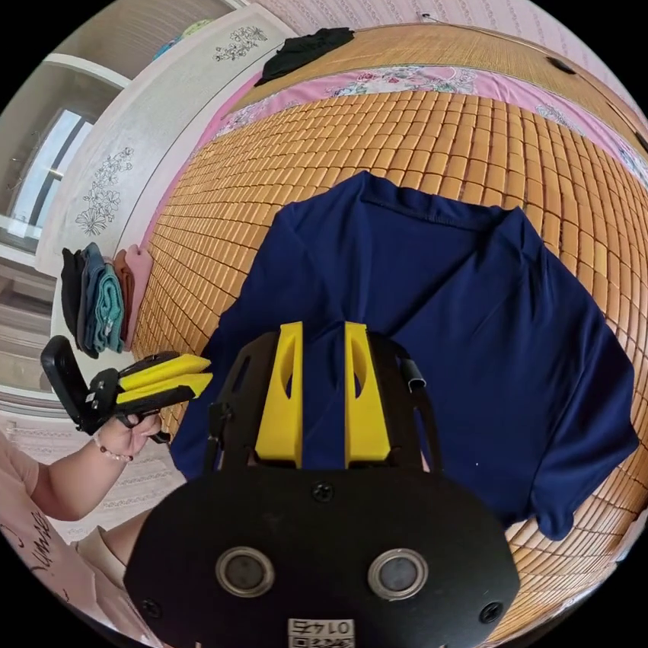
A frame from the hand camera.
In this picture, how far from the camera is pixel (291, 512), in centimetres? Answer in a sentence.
In this image, the depth of pixel (291, 512) is roughly 3.9 centimetres.

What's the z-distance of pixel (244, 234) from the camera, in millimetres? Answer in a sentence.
The range from the camera to pixel (244, 234) is 328 millimetres.

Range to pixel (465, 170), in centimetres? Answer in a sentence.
Pixel (465, 170) lies at roughly 17.8 centimetres from the camera.

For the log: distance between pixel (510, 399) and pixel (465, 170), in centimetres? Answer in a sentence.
The estimated distance from pixel (465, 170) to pixel (510, 399) is 24.7 centimetres.

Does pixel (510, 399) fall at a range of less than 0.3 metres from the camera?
Yep.

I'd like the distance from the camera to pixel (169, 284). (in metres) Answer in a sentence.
Pixel (169, 284) has a depth from the camera of 0.449 metres.

